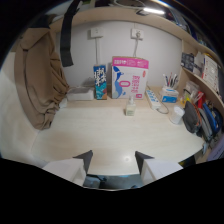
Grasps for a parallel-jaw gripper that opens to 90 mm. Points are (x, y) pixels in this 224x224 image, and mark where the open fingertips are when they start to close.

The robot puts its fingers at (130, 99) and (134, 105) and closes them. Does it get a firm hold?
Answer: Yes

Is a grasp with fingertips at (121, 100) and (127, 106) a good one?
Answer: No

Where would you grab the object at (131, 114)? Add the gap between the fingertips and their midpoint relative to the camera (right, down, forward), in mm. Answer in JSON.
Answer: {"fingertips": [[125, 103], [135, 100]], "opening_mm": 64, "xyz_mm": [95, -54, 431]}

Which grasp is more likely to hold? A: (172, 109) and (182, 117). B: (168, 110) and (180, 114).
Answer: A

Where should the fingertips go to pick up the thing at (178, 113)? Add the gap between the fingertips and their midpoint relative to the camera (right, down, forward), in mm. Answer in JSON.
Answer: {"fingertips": [[171, 110], [182, 118]], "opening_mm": 90, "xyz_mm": [380, 10, 405]}

